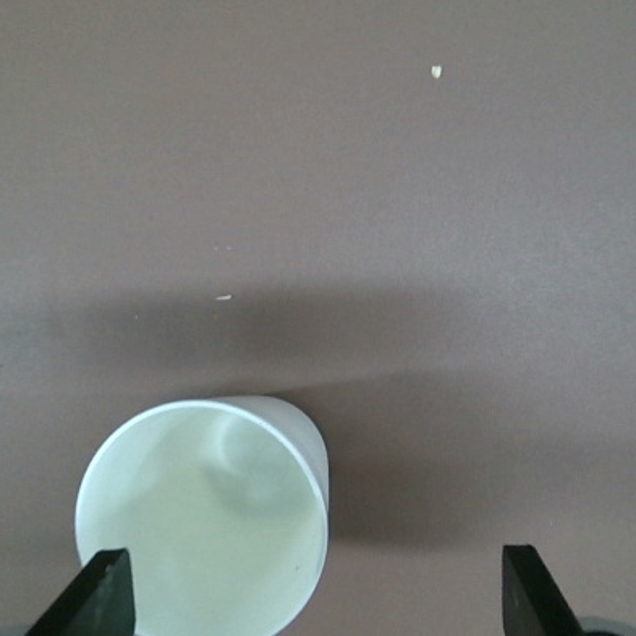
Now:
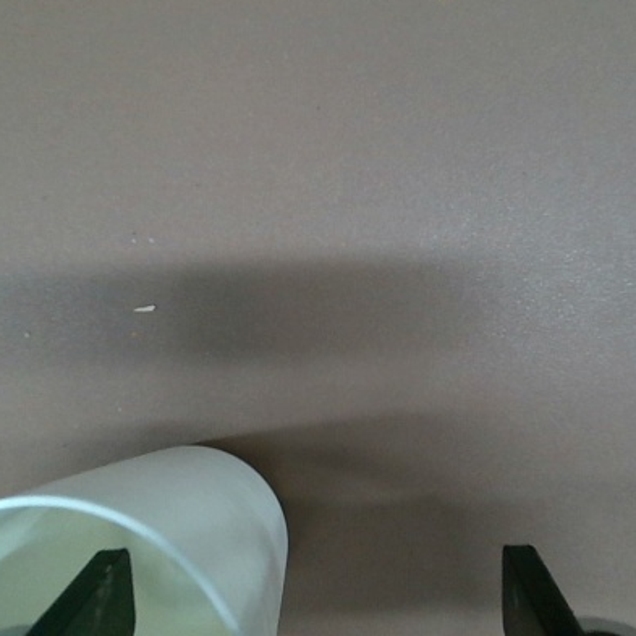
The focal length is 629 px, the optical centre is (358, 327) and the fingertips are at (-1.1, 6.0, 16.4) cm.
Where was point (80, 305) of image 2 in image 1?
[175, 295]
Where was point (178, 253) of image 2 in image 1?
[248, 258]
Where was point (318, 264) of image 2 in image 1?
[350, 266]
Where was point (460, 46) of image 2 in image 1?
[451, 110]
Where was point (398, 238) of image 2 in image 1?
[407, 246]
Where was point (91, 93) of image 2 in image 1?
[182, 141]
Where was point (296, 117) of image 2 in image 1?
[334, 160]
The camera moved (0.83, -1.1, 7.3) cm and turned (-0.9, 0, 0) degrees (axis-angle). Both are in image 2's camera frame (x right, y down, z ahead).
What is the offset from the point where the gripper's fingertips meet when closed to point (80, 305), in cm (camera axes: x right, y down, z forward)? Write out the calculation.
Match in image 1: (175, 295)
Lens distortion: small
Without the rotation = (175, 295) rotated by (0.9, 0, 0) degrees = (175, 285)
Shift in x = 175 − 80 = 95 px
Pixels from centre = 175 − 358 = -183 px
Depth = (focal length × move right − pixels from centre × move ahead) ÷ shift = (629 × 0.83 − (-183) × 7.3) ÷ 95 = (522.07 − (-1335.9)) ÷ 95 = 1857.97 ÷ 95 = 19.6 cm
Right of the camera = (x − centre x) × depth ÷ focal length = (80 − 358) × 19.6 ÷ 629 = -8.7 cm
Down from the camera = (y − centre y) × depth ÷ focal length = (305 − 327) × 19.6 ÷ 629 = -0.7 cm
Offset = (right, down, depth) − fingertips = (-8.7, -0.7, 19.6) − (-1.1, 6.0, 16.4) = (-7.6, -6.7, 3.2) cm
Would the fingertips close on that exact spot? no
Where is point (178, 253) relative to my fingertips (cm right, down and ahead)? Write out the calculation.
Match in image 1: (248, 258)
Lens distortion: small
Without the rotation = (248, 258) rotated by (0.9, 0, 0) degrees = (248, 248)
Shift in x = 248 − 178 = 70 px
Pixels from centre = 248 − 358 = -110 px
Depth = (focal length × move right − pixels from centre × move ahead) ÷ shift = (629 × 0.83 − (-110) × 7.3) ÷ 70 = (522.07 − (-803)) ÷ 70 = 1325.07 ÷ 70 = 18.9 cm
Right of the camera = (x − centre x) × depth ÷ focal length = (178 − 358) × 18.9 ÷ 629 = -5.4 cm
Down from the camera = (y − centre y) × depth ÷ focal length = (253 − 327) × 18.9 ÷ 629 = -2.2 cm
Offset = (right, down, depth) − fingertips = (-5.4, -2.2, 18.9) − (-1.1, 6.0, 16.4) = (-4.3, -8.2, 2.5) cm
Would the fingertips close on that exact spot? no
